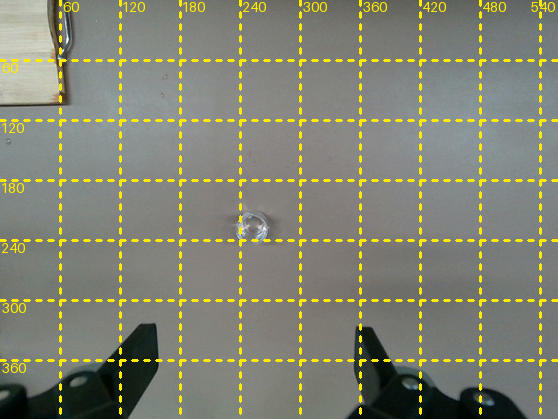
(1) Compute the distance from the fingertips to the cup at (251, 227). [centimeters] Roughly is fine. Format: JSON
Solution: {"answer_cm": 41}
